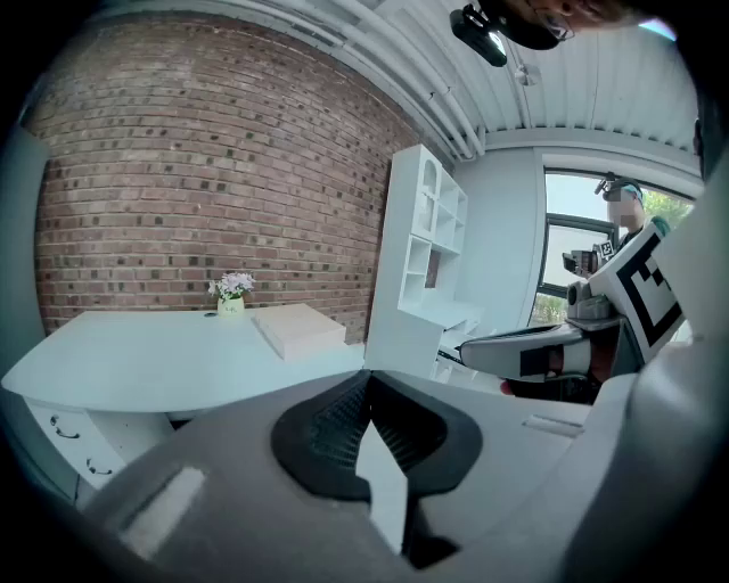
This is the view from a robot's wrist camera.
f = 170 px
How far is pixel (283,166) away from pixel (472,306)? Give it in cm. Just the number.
185.4

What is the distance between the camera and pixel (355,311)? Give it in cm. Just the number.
129.4

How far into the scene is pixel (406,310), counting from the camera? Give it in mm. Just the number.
1109

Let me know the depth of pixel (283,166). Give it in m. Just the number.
0.735

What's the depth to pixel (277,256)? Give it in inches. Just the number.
33.1

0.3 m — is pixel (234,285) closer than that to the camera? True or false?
false

